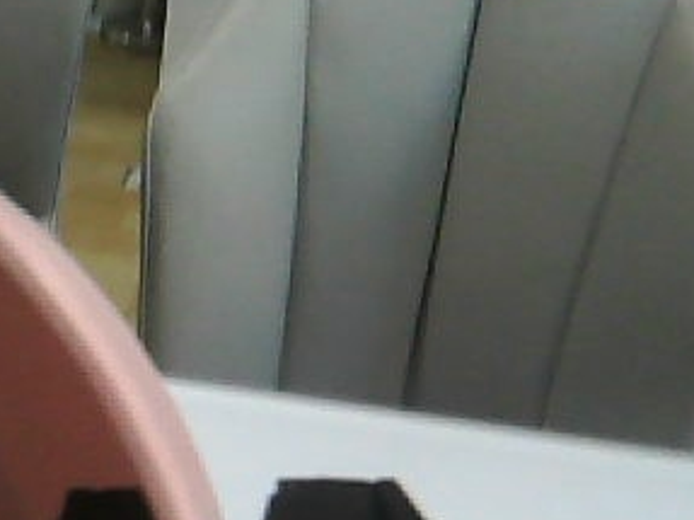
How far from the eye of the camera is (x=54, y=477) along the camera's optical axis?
0.469 ft

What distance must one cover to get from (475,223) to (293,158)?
0.164 meters

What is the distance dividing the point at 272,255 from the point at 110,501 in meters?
0.879

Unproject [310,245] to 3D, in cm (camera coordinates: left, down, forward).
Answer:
(3.1, -1.2, 101.2)

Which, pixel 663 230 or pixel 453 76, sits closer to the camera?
pixel 663 230

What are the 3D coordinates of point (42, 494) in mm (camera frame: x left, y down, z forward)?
(38, 29, 145)

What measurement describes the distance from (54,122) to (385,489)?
130.2 centimetres

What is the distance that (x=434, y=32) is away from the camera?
3.291 ft

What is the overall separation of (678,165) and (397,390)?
1.013 feet

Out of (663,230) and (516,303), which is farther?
(516,303)

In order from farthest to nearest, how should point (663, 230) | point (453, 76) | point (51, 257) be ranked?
point (453, 76)
point (663, 230)
point (51, 257)

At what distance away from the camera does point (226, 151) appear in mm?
935

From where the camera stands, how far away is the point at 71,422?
135 mm

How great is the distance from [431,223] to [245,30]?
23.5cm

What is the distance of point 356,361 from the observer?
3.466ft

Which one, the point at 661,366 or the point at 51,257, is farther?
the point at 661,366

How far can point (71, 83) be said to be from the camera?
53.07 inches

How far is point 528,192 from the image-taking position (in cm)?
100.3

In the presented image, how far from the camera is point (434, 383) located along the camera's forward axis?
3.476ft

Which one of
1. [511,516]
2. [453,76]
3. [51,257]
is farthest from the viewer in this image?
[453,76]

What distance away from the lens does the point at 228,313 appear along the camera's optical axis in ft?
3.206

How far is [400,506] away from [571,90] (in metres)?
0.910

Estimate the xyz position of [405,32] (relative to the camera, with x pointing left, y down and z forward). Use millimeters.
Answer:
(-47, -188, 996)
